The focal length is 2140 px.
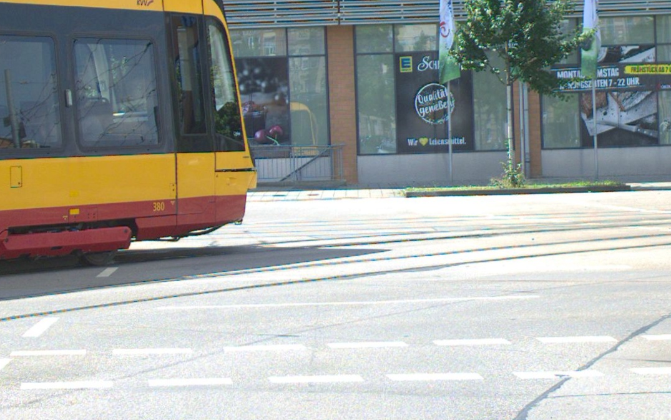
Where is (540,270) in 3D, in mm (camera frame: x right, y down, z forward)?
(1973, 576, 20618)

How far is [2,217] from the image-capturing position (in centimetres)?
2132

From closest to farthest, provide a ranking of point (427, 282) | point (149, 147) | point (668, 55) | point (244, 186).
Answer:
1. point (427, 282)
2. point (149, 147)
3. point (244, 186)
4. point (668, 55)

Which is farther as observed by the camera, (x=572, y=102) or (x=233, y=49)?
(x=572, y=102)

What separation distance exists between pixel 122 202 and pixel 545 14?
103 ft

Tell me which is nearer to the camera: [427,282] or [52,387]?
[52,387]

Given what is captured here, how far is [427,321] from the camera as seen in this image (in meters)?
15.7

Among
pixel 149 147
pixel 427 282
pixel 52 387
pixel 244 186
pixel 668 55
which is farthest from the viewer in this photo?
pixel 668 55

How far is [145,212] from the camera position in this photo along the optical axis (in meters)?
23.3

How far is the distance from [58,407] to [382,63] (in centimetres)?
5129

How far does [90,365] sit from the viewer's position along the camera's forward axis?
43.4 feet

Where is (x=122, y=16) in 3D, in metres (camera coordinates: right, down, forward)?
(-2.29, -2.05, 22.82)

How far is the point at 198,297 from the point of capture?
1825cm

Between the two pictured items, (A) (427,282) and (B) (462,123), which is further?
(B) (462,123)

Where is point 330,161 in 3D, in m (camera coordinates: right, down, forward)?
(-0.14, -1.41, 62.53)

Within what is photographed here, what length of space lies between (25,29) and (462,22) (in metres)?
38.7

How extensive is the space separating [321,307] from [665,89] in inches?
1822

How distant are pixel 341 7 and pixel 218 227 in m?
37.9

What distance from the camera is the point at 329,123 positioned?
62559mm

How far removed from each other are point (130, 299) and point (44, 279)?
322cm

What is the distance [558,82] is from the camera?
53854mm

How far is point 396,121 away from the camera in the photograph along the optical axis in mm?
62310

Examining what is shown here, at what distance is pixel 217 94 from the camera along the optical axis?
960 inches
